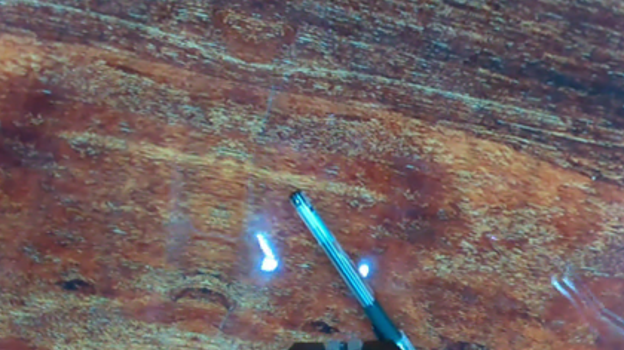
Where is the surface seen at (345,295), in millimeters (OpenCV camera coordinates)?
(21, 76, 418)

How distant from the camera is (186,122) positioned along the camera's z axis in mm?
393

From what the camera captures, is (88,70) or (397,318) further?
(397,318)

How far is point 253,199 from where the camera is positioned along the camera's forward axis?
0.404 metres

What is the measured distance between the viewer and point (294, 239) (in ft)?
1.343

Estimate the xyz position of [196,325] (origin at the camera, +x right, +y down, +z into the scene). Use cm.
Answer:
(-7.1, 9.4, 42.1)

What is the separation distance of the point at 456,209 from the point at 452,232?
0.047ft

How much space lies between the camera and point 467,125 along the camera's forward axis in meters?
0.393

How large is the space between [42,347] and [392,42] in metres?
0.283

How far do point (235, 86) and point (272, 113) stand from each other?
0.026 meters

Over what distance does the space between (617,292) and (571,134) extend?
11.0 cm

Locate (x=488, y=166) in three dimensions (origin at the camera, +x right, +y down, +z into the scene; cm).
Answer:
(10.6, -0.5, 39.9)

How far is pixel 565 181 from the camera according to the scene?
15.83 inches

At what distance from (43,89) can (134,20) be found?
65mm

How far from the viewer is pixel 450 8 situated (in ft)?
1.240

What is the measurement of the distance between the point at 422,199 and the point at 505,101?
76 millimetres

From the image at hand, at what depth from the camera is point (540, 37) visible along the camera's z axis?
38.2 centimetres

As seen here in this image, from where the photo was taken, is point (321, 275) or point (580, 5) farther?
point (321, 275)

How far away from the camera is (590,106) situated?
1.284 feet

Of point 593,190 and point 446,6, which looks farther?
point 593,190

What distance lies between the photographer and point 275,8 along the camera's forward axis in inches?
14.86
